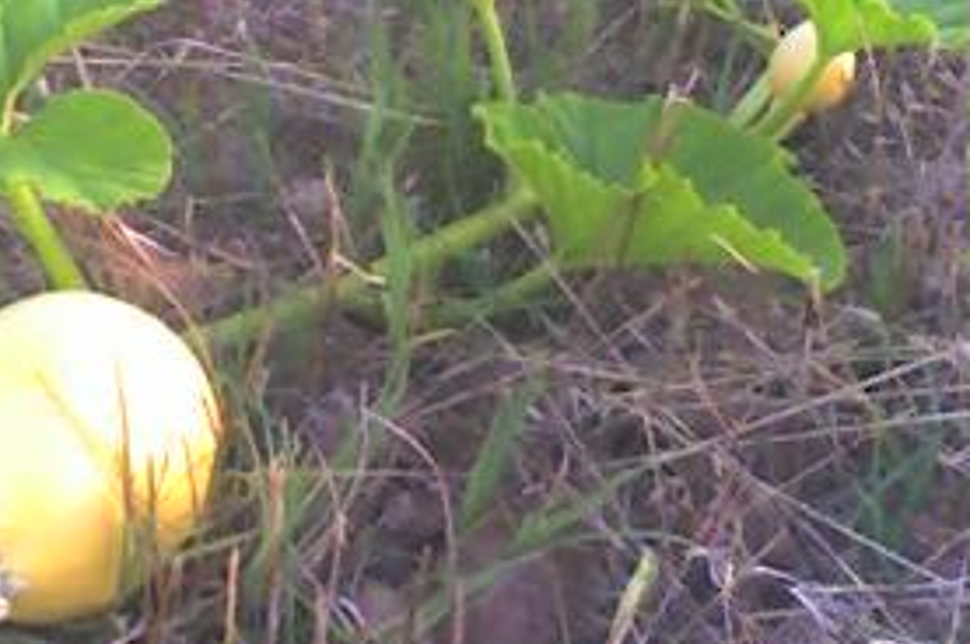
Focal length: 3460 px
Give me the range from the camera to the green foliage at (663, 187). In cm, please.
173.3 cm.
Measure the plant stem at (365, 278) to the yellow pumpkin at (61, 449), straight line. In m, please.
0.237 m.
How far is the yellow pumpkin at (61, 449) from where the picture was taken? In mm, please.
1664 mm.
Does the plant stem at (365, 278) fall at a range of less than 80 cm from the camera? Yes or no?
No.
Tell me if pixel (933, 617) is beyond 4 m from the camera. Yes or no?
No.
